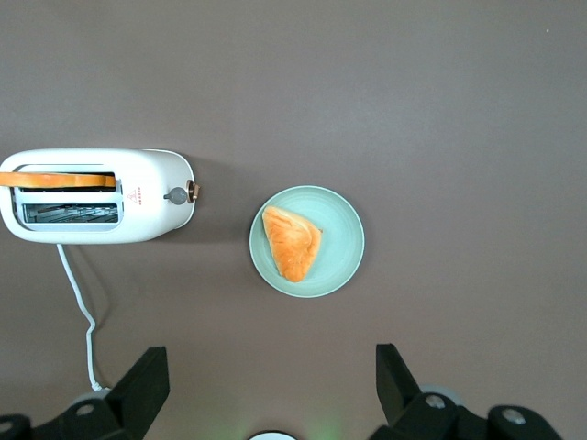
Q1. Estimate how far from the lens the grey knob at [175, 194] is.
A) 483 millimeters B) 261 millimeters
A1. A

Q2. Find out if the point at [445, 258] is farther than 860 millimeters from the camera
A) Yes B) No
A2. B

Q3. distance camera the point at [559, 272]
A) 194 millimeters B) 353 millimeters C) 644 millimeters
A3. C

